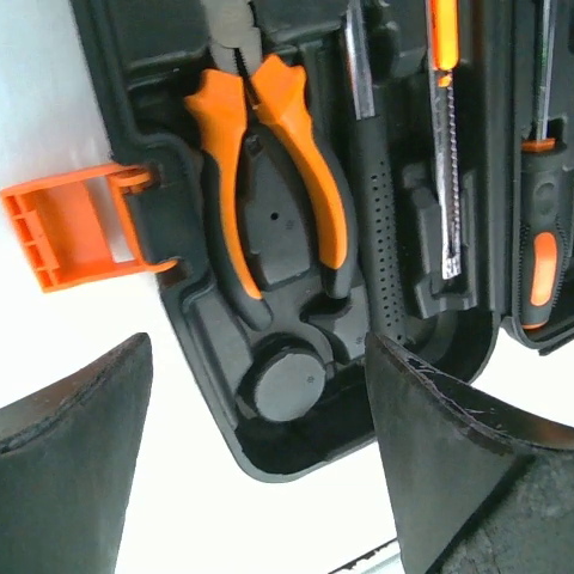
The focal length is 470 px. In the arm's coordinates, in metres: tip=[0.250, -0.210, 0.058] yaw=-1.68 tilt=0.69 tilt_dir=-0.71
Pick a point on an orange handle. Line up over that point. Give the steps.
Orange handle: at (278, 83)
Where the gripper would land: (227, 317)
Offset right in the image ≈ 0.018 m
Offset up in the image ≈ 0.079 m
Image right, in the arm's axes = (cos(yaw), sin(yaw)) = (cos(-1.68), sin(-1.68)) = (-0.109, -0.994)
Image up, in the arm's axes = (-sin(yaw), cos(yaw)) = (0.994, -0.109)
Move = offset right × image right + offset up × image up = 0.018 × (-0.109, -0.994) + 0.079 × (0.994, -0.109) = (0.077, -0.027) m
Target = tip + move = (0.250, -0.210) + (0.077, -0.027) = (0.327, -0.237) m
Distance to move = √(0.077² + (-0.027)²) = 0.082 m
Lined up already (within 0.02 m)? 0.082 ≥ 0.02, so no
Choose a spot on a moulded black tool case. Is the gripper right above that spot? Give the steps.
Moulded black tool case: at (282, 385)
Where the gripper would land: (227, 317)
Offset right in the image ≈ 0.024 m
Offset up in the image ≈ -0.037 m
Image right, in the arm's axes = (cos(yaw), sin(yaw)) = (cos(-1.68), sin(-1.68)) = (-0.109, -0.994)
Image up, in the arm's axes = (-sin(yaw), cos(yaw)) = (0.994, -0.109)
Move = offset right × image right + offset up × image up = 0.024 × (-0.109, -0.994) + (-0.037) × (0.994, -0.109) = (-0.039, -0.020) m
Target = tip + move = (0.250, -0.210) + (-0.039, -0.020) = (0.211, -0.230) m
Distance to move = √((-0.039)² + (-0.020)²) = 0.044 m
Lined up (within 0.02 m)? 0.044 ≥ 0.02, so no
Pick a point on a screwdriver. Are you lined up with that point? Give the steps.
Screwdriver: at (543, 154)
Where the gripper would land: (227, 317)
Offset right in the image ≈ 0.148 m
Offset up in the image ≈ 0.054 m
Image right, in the arm's axes = (cos(yaw), sin(yaw)) = (cos(-1.68), sin(-1.68)) = (-0.109, -0.994)
Image up, in the arm's axes = (-sin(yaw), cos(yaw)) = (0.994, -0.109)
Move = offset right × image right + offset up × image up = 0.148 × (-0.109, -0.994) + 0.054 × (0.994, -0.109) = (0.038, -0.153) m
Target = tip + move = (0.250, -0.210) + (0.038, -0.153) = (0.288, -0.363) m
Distance to move = √(0.038² + (-0.153)²) = 0.158 m
Lined up (within 0.02 m)? 0.158 ≥ 0.02, so no
